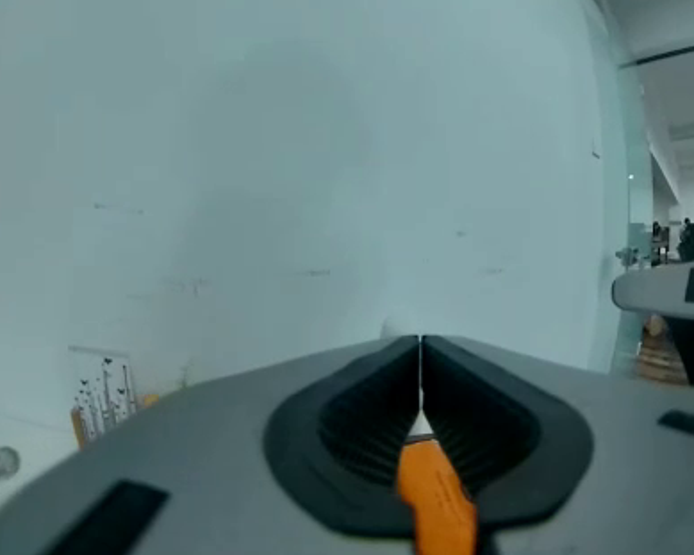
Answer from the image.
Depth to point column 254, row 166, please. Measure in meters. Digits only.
0.321
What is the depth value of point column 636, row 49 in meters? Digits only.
0.626
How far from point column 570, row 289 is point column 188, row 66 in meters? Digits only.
1.029
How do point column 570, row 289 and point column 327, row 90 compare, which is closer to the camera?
point column 327, row 90
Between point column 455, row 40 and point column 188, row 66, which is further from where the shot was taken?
point column 455, row 40
